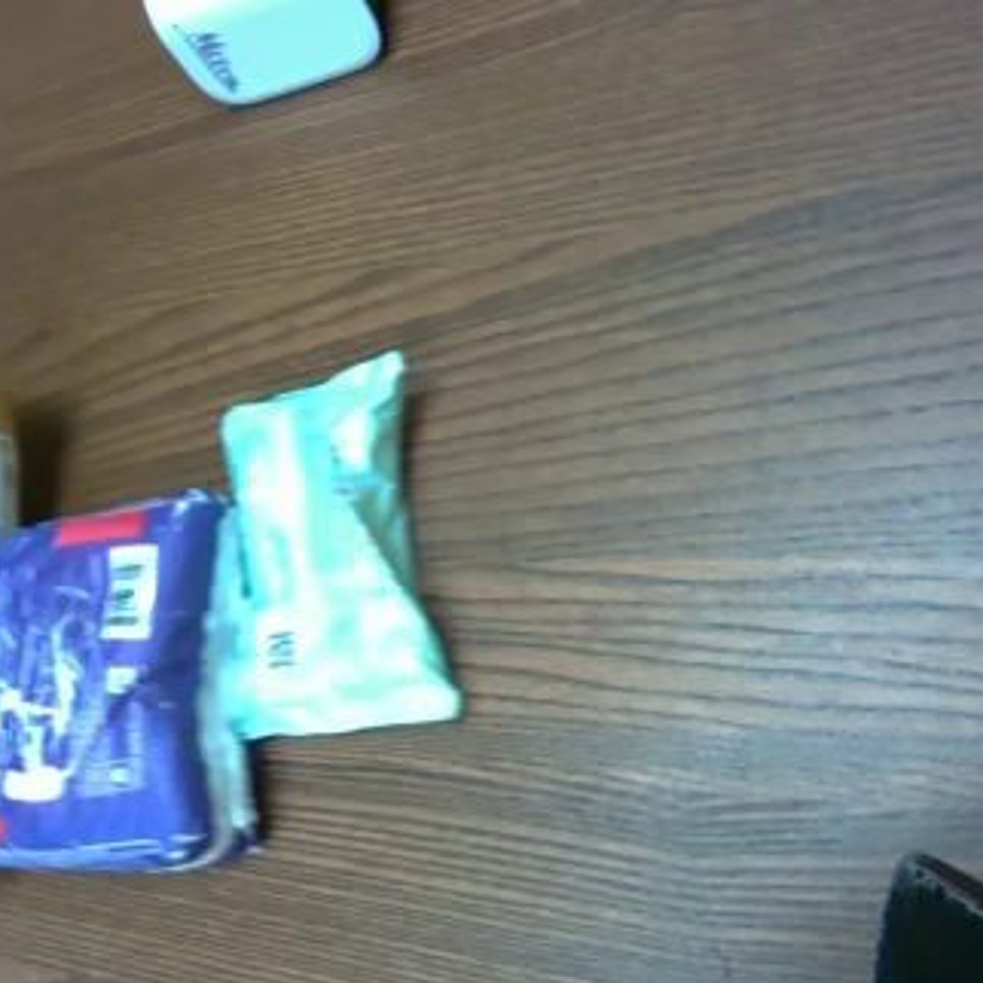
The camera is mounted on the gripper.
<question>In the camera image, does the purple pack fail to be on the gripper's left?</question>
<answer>no</answer>
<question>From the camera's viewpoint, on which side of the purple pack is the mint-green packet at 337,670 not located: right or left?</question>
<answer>left</answer>
